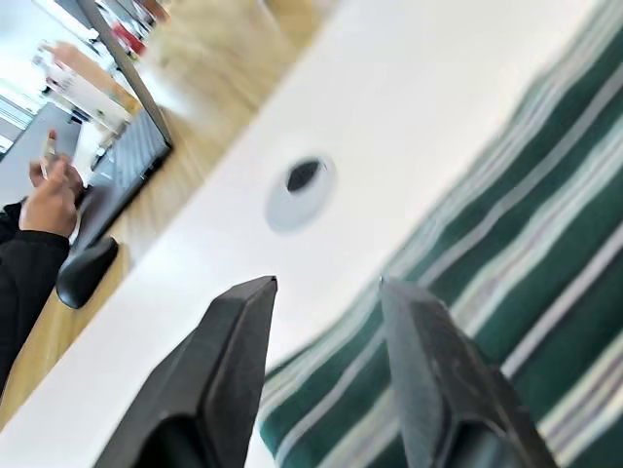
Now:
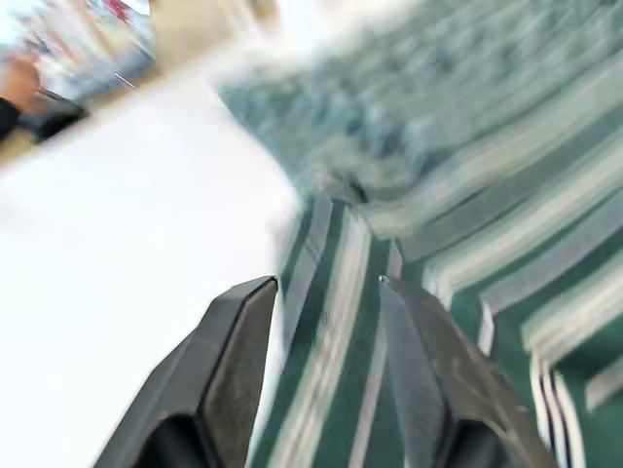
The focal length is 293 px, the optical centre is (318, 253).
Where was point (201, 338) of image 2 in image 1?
on the gripper
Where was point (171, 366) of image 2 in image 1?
on the gripper
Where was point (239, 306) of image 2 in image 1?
on the gripper
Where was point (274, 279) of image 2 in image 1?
on the gripper
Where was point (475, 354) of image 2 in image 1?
on the gripper
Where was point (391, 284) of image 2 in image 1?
on the gripper
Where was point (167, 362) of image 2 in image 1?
on the gripper
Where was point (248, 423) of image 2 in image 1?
on the gripper
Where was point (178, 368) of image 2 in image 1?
on the gripper
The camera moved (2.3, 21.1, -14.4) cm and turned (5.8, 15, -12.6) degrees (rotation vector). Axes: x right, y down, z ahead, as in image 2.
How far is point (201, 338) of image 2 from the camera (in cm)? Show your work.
Match in image 1: it moves with the camera, so can't triangulate
Depth ≈ 6.5 cm
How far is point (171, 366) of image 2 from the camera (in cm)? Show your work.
Match in image 1: it moves with the camera, so can't triangulate
Depth ≈ 6.0 cm
